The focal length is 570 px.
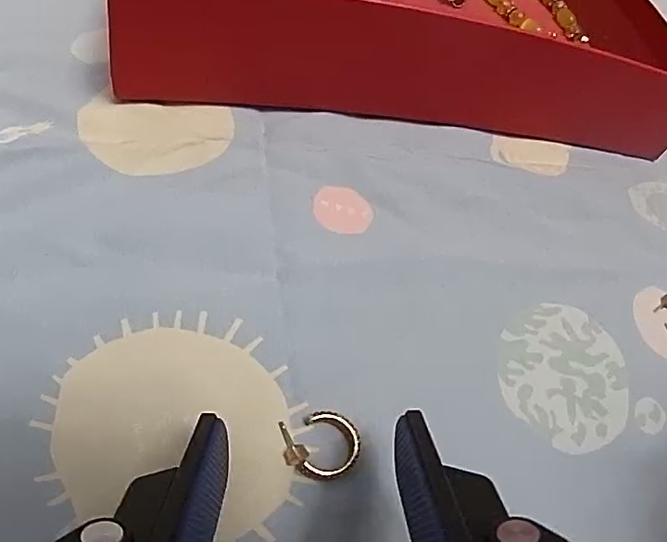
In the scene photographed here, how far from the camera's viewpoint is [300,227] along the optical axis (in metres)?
0.17

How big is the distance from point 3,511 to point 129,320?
0.06m

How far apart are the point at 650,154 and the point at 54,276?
0.25 meters

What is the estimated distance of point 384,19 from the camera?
165 millimetres

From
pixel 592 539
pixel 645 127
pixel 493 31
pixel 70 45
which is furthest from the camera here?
pixel 645 127

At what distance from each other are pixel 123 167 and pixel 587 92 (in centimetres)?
17.1

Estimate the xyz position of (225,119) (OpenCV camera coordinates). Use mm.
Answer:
(-36, -52, 187)

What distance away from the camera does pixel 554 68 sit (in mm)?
186

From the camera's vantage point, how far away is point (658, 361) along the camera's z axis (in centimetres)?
17.7

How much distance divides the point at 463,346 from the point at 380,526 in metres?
0.06

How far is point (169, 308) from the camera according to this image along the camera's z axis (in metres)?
0.15

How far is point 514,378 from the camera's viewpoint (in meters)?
0.16

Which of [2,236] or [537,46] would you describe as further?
[537,46]

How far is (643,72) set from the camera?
7.41 inches

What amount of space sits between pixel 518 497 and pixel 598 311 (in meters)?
0.07

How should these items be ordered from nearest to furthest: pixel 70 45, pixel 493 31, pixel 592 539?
pixel 592 539 → pixel 493 31 → pixel 70 45

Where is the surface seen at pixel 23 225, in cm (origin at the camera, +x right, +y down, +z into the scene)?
(-9.1, -1.4, 15.0)

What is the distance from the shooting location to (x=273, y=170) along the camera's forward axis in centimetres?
18.1

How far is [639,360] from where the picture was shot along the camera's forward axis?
17.5 centimetres

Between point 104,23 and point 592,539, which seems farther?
point 104,23

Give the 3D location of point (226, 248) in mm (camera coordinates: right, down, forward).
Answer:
(-31, -6, 162)

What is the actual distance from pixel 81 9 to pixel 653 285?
0.844 feet

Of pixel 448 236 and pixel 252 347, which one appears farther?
pixel 448 236
